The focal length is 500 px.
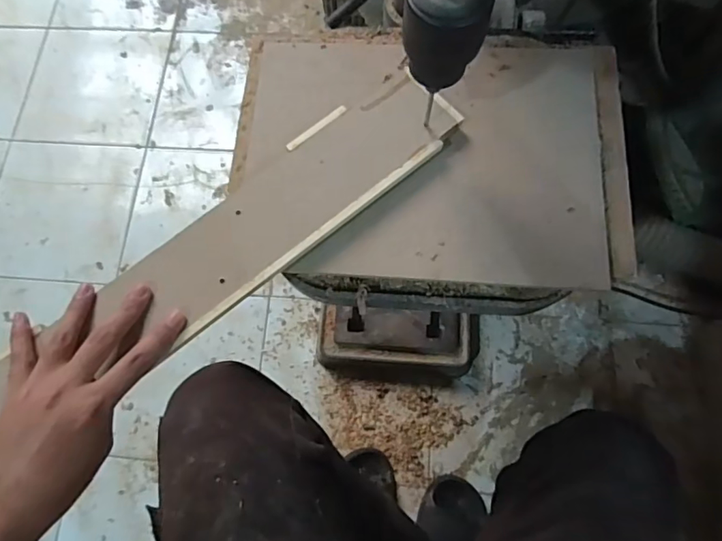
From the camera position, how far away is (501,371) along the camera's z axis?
0.87 metres

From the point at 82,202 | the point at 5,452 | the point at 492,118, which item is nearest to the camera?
the point at 5,452

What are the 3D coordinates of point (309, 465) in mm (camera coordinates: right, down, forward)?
(-53, 199, 509)

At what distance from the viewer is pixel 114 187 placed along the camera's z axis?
99.7 cm

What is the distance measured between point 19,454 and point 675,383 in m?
0.91

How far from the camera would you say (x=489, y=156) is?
400 millimetres

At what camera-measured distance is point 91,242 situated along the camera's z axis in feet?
3.15

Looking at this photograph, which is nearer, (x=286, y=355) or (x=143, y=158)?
(x=286, y=355)

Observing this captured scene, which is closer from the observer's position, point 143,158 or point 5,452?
point 5,452

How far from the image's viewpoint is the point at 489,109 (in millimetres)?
413

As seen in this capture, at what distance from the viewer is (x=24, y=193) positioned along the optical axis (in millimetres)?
998

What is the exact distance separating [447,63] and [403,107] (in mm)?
84

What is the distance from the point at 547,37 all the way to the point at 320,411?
0.65 m

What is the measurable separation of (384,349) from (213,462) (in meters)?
0.41

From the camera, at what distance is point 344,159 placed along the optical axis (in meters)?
0.39

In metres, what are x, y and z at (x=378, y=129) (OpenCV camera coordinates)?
(0.013, -0.111, 0.394)

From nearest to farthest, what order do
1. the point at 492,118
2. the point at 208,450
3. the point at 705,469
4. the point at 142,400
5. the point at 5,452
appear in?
1. the point at 5,452
2. the point at 492,118
3. the point at 208,450
4. the point at 705,469
5. the point at 142,400

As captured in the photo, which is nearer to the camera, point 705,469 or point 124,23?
point 705,469

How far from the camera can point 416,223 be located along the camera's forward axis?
388 millimetres

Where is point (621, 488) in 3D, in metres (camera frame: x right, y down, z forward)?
(0.235, 0.198, 0.467)

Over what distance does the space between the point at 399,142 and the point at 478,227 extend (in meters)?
0.09

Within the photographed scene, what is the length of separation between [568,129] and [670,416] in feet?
2.07

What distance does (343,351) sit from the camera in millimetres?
843
